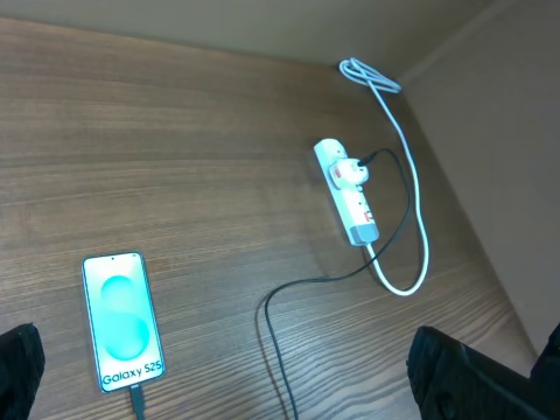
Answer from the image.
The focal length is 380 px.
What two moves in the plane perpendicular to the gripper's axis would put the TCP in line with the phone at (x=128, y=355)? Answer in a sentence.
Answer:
Go 112 mm to the left and 249 mm down.
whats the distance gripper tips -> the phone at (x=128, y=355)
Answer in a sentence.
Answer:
The fingertips are 355 mm from the phone.
